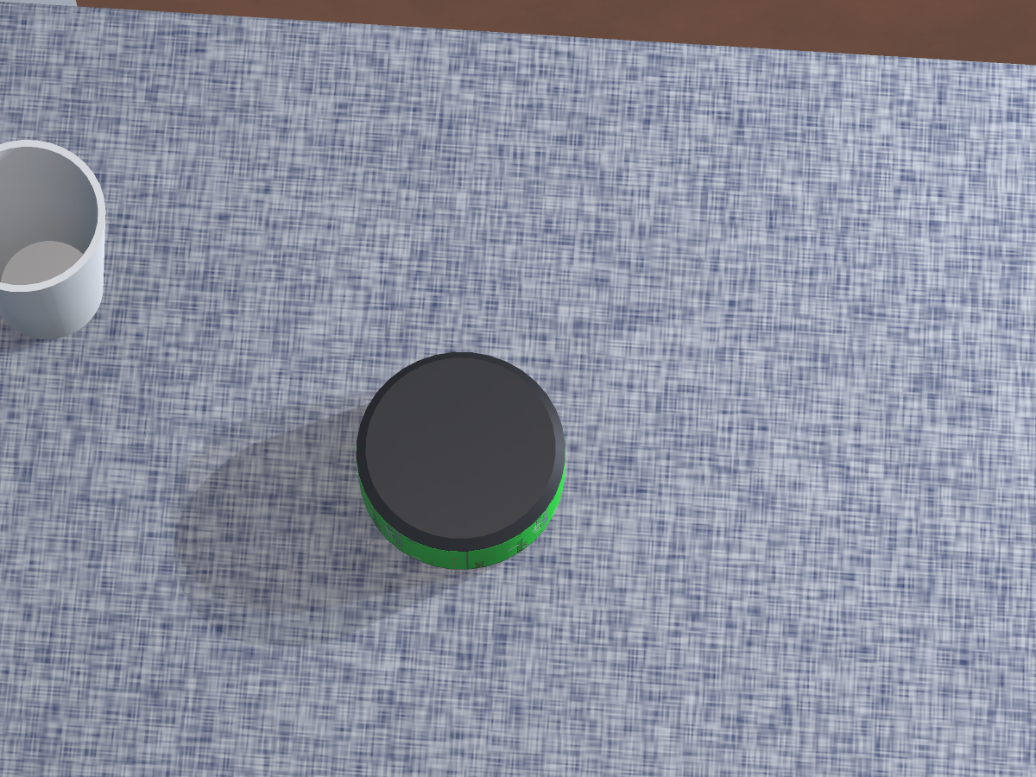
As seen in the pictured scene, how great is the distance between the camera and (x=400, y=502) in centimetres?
143.8

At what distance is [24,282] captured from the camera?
59.14 inches

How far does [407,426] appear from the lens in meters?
1.45

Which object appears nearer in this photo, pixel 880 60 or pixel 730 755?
pixel 730 755

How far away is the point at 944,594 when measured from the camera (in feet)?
4.80

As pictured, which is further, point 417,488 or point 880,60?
point 880,60

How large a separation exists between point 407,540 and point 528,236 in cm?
15.3

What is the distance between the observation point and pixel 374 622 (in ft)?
4.79

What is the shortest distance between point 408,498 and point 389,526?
0.045 ft

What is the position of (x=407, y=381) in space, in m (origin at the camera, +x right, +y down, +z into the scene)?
(-0.045, -0.003, 1.455)

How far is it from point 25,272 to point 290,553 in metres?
0.17

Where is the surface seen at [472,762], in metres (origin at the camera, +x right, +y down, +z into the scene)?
(-0.018, 0.151, 1.439)

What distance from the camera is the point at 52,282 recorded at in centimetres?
141.8

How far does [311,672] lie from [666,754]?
148 millimetres

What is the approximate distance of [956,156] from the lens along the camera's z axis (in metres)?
1.53

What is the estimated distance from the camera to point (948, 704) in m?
1.45
